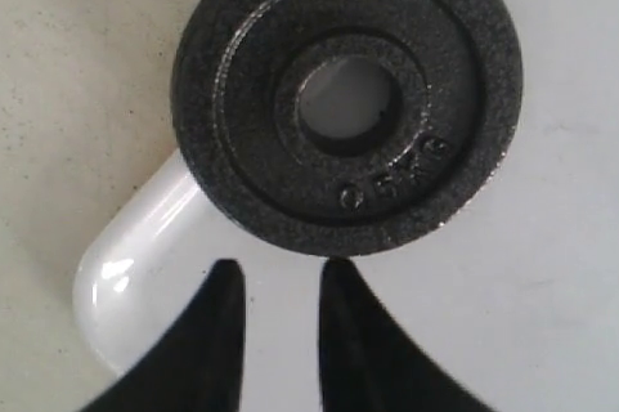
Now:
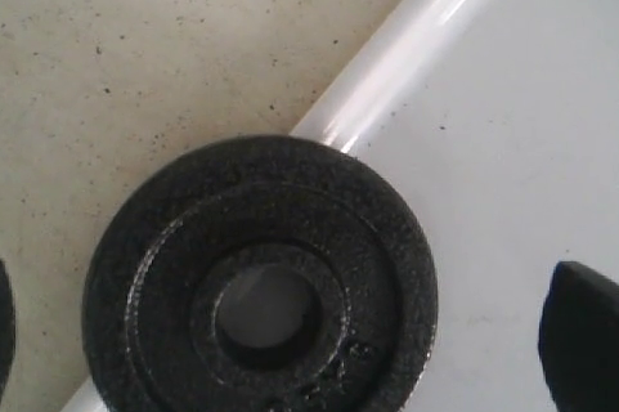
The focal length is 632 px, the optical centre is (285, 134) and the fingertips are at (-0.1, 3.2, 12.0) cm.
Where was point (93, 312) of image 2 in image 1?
[183, 88]
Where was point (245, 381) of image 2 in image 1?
[322, 164]
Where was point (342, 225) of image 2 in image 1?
[433, 21]
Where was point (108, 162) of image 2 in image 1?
out of view
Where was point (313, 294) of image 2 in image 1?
[394, 90]
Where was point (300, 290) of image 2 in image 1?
[381, 87]
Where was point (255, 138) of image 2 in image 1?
out of view
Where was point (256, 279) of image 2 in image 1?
[338, 73]
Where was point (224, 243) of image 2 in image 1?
[311, 32]
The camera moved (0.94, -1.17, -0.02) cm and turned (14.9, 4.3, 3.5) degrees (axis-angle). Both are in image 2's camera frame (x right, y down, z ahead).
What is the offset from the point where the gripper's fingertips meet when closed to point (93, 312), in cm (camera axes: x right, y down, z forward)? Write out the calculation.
In image 1: (183, 88)
Lens distortion: small
With the camera's turn undone = (183, 88) rotated by (-14.9, -4.3, -3.5) degrees = (134, 262)
Disparity in y = 262 - 312 = -50 px
Pixels from centre = 262 - 134 = 128 px
Depth = (focal length × move down - pixels from centre × move ahead) / disparity = (632 × (-1.17) - 128 × (-0.02)) / (-50) = (-739.44 - (-2.56)) / (-50) = -736.88 / (-50) = 14.7 cm
Right of the camera = (x - centre x) × depth / focal length = (93 - 285) × 14.7 / 632 = -4.5 cm
Down from the camera = (y - centre y) × depth / focal length = (312 - 134) × 14.7 / 632 = 4.1 cm
Offset = (right, down, depth) - fingertips = (-4.5, 4.1, 14.7) - (-0.1, 3.2, 12.0) = (-4.4, 0.9, 2.7) cm
Between the fingers? no
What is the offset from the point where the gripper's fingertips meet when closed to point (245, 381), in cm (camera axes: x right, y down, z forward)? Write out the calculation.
In image 1: (322, 164)
Lens distortion: small
With the camera's turn undone = (322, 164) rotated by (-14.9, -4.3, -3.5) degrees = (282, 333)
Disparity in y = 333 - 381 = -48 px
Pixels from centre = 333 - 134 = 199 px
Depth = (focal length × move down - pixels from centre × move ahead) / disparity = (632 × (-1.17) - 199 × (-0.02)) / (-48) = (-739.44 - (-3.98)) / (-48) = -735.46 / (-48) = 15.3 cm
Right of the camera = (x - centre x) × depth / focal length = (245 - 285) × 15.3 / 632 = -1.0 cm
Down from the camera = (y - centre y) × depth / focal length = (381 - 134) × 15.3 / 632 = 6.0 cm
Offset = (right, down, depth) - fingertips = (-1.0, 6.0, 15.3) - (-0.1, 3.2, 12.0) = (-0.9, 2.8, 3.3) cm
Between the fingers? no
